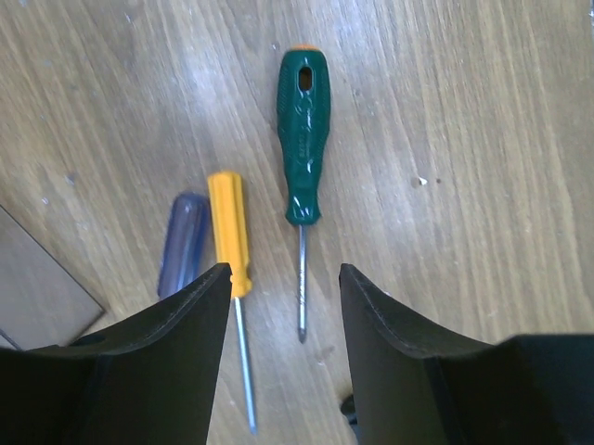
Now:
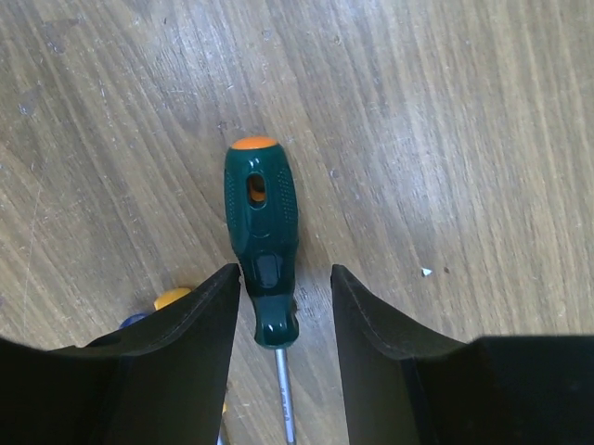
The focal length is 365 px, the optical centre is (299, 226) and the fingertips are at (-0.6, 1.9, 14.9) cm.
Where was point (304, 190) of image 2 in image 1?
[333, 102]
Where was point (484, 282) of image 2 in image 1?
[468, 195]
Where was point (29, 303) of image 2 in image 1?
[98, 180]
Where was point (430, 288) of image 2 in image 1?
[425, 196]
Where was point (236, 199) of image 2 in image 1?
[288, 86]
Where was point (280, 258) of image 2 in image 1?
[315, 141]
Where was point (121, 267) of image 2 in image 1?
[180, 154]
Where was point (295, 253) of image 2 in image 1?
[324, 145]
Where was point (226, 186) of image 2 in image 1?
[281, 78]
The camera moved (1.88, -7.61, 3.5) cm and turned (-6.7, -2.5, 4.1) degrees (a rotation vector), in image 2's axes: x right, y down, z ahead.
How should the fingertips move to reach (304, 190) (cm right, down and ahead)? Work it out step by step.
Match in image 1: (333, 102)
Lens distortion: small
With the camera's turn undone = (333, 102) rotated by (6.7, 2.5, -4.1) degrees = (340, 49)
Shift in y = 49 − 190 = -141 px
Pixels from centre = 49 − 226 = -177 px
Depth = (focal length × move down − pixels from centre × move ahead) ÷ shift = (365 × (-7.61) − (-177) × 3.5) ÷ (-141) = (-2777.65 − (-619.5)) ÷ (-141) = -2158.15 ÷ (-141) = 15.3 cm
Right of the camera = (x − centre x) × depth ÷ focal length = (304 − 299) × 15.3 ÷ 365 = 0.2 cm
Down from the camera = (y − centre y) × depth ÷ focal length = (190 − 226) × 15.3 ÷ 365 = -1.5 cm
From the fingertips = (right, down, depth) − fingertips = (0.2, -1.5, 15.3) − (-0.6, 1.9, 14.9) = (0.8, -3.4, 0.4) cm
Between the fingers? no
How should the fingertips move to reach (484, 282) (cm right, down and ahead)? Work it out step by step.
Match in image 1: (468, 195)
Lens distortion: small
With the camera's turn undone = (468, 195) rotated by (6.7, 2.5, -4.1) degrees = (487, 137)
Shift in y = 137 − 282 = -145 px
Pixels from centre = 137 − 226 = -89 px
Depth = (focal length × move down − pixels from centre × move ahead) ÷ shift = (365 × (-7.61) − (-89) × 3.5) ÷ (-145) = (-2777.65 − (-311.5)) ÷ (-145) = -2466.15 ÷ (-145) = 17.0 cm
Right of the camera = (x − centre x) × depth ÷ focal length = (484 − 299) × 17.0 ÷ 365 = 8.6 cm
Down from the camera = (y − centre y) × depth ÷ focal length = (282 − 226) × 17.0 ÷ 365 = 2.6 cm
From the fingertips = (right, down, depth) − fingertips = (8.6, 2.6, 17.0) − (-0.6, 1.9, 14.9) = (9.2, 0.7, 2.1) cm
Between the fingers? no
